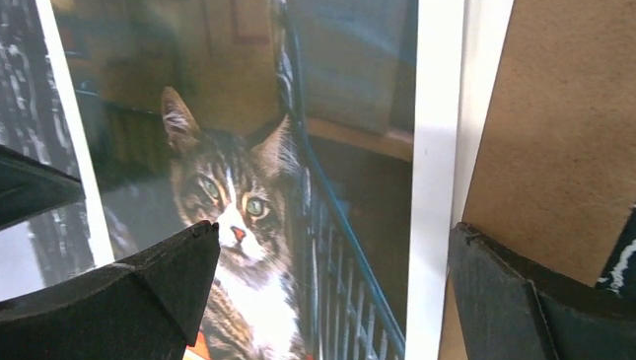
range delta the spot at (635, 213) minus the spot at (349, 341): -9.1cm
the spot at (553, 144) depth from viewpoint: 12.0cm
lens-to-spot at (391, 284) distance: 17.4cm
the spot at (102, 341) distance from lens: 8.3cm
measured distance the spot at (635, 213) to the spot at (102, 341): 13.4cm
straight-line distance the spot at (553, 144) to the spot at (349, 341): 13.1cm
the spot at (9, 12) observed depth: 34.5cm
